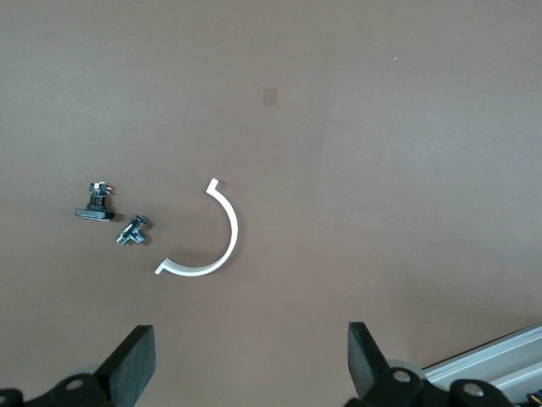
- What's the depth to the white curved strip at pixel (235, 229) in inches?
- Roughly 22.4 in.
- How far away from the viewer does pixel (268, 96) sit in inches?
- Roughly 21.6 in.
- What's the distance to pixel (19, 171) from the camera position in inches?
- Roughly 22.5 in.
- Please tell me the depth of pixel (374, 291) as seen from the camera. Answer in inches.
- Roughly 23.1 in.
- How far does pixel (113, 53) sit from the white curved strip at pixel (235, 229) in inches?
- Roughly 14.1 in.
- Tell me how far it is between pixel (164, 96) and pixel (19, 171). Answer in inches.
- Roughly 11.4 in.
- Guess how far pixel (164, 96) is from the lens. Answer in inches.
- Roughly 21.7 in.
